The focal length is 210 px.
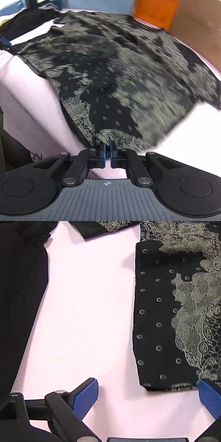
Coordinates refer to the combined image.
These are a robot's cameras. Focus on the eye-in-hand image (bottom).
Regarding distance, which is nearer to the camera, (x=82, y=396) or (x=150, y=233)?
(x=82, y=396)

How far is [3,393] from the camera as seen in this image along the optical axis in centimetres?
19.1

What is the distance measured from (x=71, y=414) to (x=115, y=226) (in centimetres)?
28.6

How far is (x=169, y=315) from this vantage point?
0.638ft

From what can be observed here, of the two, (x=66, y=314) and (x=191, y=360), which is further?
(x=66, y=314)

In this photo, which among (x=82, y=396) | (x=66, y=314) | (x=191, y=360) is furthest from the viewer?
(x=66, y=314)

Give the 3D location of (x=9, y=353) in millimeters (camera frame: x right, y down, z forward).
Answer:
(-117, 24, 213)

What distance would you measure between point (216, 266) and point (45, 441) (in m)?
0.240

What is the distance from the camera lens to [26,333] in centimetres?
22.9

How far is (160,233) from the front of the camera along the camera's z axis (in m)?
0.250

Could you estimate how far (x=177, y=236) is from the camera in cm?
24.1

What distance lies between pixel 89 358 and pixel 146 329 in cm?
6.4

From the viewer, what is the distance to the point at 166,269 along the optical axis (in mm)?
223

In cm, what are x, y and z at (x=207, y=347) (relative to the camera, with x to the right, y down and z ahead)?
(8.8, 1.5, 17.1)

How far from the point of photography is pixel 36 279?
0.262 m

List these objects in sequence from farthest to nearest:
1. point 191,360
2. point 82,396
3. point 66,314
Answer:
point 66,314 > point 191,360 > point 82,396

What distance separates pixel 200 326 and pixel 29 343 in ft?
0.612

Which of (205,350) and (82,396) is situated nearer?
(82,396)

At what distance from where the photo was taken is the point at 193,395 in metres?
0.160

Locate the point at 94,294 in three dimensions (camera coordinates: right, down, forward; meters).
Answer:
(-0.019, -0.044, 0.240)

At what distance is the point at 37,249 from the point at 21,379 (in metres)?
0.198

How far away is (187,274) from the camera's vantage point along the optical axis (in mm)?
215
